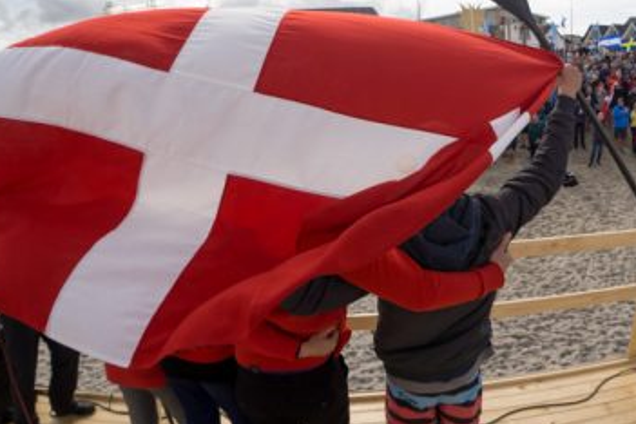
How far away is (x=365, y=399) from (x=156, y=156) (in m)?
2.35

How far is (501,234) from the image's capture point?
6.64 ft

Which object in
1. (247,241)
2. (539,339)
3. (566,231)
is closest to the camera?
(247,241)

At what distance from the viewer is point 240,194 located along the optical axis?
2114mm

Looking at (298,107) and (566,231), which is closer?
(298,107)

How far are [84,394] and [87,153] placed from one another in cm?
257

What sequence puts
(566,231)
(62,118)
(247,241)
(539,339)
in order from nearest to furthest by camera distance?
(247,241)
(62,118)
(539,339)
(566,231)

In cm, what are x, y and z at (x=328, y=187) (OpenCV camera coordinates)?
(5, -9, 203)

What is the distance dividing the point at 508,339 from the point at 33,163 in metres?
8.39

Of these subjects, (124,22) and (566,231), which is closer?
(124,22)

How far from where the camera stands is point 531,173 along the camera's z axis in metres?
2.21

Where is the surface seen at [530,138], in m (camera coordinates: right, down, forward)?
(6.74, -2.32, 16.60)

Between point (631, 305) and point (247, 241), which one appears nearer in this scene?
point (247, 241)

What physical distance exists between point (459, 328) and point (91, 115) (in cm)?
171

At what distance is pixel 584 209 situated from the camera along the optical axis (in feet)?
46.2

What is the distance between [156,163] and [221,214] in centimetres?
38

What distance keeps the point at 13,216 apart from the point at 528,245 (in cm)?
252

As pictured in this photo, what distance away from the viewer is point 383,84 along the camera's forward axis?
221 centimetres

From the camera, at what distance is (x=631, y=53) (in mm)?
33230

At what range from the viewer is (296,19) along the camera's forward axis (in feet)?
8.03

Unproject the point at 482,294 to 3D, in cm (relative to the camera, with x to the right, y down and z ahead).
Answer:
(60, 30, 196)

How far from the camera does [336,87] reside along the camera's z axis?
7.29 ft

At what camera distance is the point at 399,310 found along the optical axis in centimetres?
216
